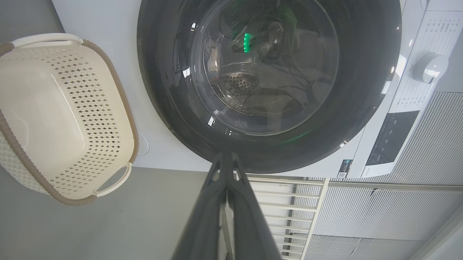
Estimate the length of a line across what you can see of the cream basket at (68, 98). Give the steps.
Real size ≈ 29.0 cm
Edge pixels: (68, 34), (68, 204)
Size in the image = 204 − 34 = 170 px
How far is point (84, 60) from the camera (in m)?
0.351
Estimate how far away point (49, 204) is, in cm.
35.2
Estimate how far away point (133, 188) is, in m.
0.610
